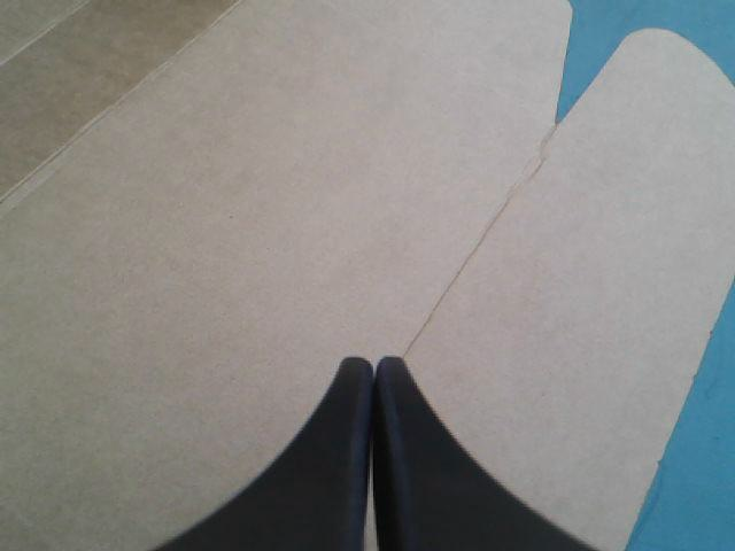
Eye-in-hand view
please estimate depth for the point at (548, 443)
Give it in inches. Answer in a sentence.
The camera is 8.4 in from the point at (548, 443).
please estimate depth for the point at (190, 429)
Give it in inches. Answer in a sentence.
The camera is 8.4 in from the point at (190, 429).
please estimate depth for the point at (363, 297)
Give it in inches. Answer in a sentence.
The camera is 9.5 in from the point at (363, 297).
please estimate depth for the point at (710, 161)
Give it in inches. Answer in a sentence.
The camera is 11.0 in from the point at (710, 161).
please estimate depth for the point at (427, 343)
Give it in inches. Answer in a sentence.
The camera is 9.1 in from the point at (427, 343).
